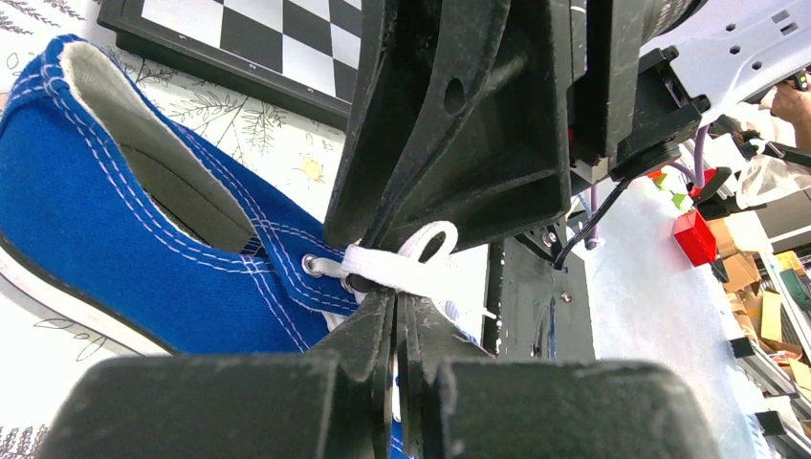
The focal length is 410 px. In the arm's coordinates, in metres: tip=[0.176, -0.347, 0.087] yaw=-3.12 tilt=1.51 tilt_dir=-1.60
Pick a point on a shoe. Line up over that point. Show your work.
Shoe: at (156, 243)
Where the gripper would land: (306, 344)
Offset right in the picture ≈ -0.077 m
Offset up in the picture ≈ -0.002 m
Picture right, in the arm's axes = (cos(yaw), sin(yaw)) = (cos(-3.12), sin(-3.12)) = (-1.000, -0.022)
Picture up, in the arm's axes = (-sin(yaw), cos(yaw)) = (0.022, -1.000)
Move = offset right × picture right + offset up × picture up = -0.077 × (-1.000, -0.022) + (-0.002) × (0.022, -1.000) = (0.077, 0.004) m
Target = tip + move = (0.176, -0.347) + (0.077, 0.004) = (0.253, -0.343) m
Distance to move = √(0.077² + 0.004²) = 0.077 m
Lined up before moving (within 0.02 m)? 0.077 ≥ 0.02, so no
